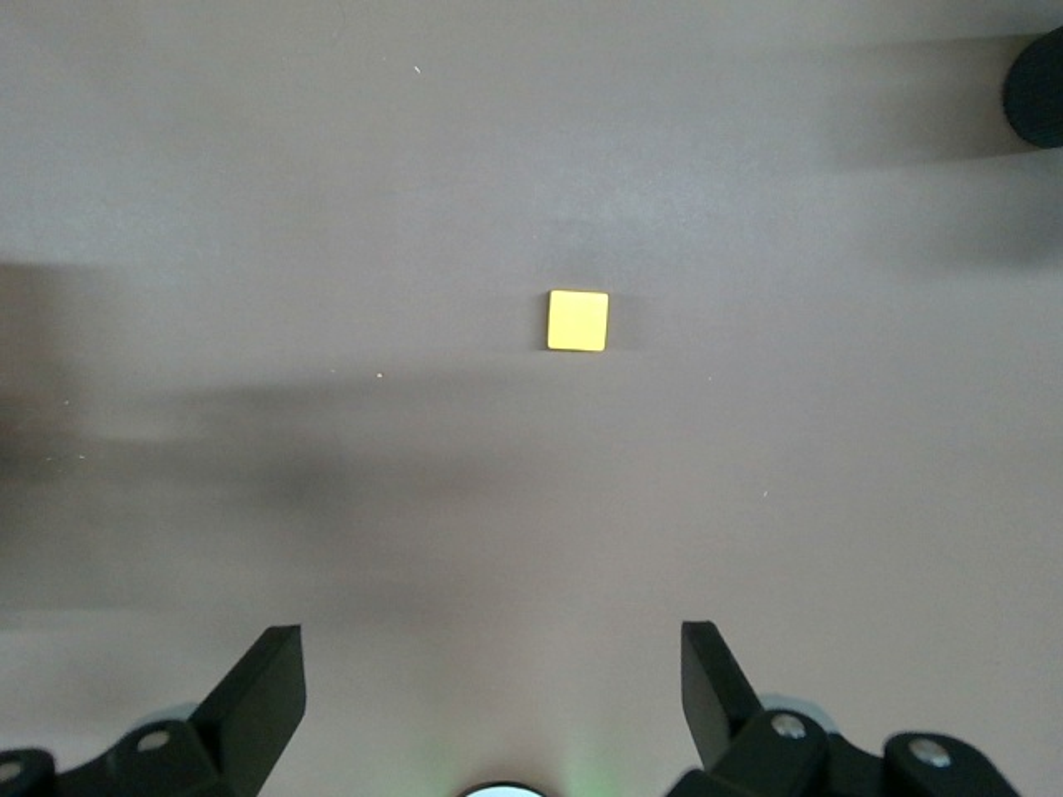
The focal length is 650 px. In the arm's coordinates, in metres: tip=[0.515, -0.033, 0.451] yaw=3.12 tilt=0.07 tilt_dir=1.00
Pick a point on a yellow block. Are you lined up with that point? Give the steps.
Yellow block: at (577, 324)
Spot straight below the gripper: (537, 379)
Error right in the image ≈ 0.035 m
Error up in the image ≈ 0.054 m
Image right, in the arm's axes = (cos(yaw), sin(yaw)) = (cos(3.12), sin(3.12)) = (-1.000, 0.022)
Image up, in the arm's axes = (-sin(yaw), cos(yaw)) = (-0.022, -1.000)
Move = error right × image right + error up × image up = 0.035 × (-1.000, 0.022) + 0.054 × (-0.022, -1.000) = (-0.036, -0.053) m
New position = tip + move = (0.515, -0.033) + (-0.036, -0.053) = (0.479, -0.086) m
Length of the move = √((-0.036)² + (-0.053)²) = 0.064 m
Lined up (within 0.02 m)? 0.064 ≥ 0.02, so no
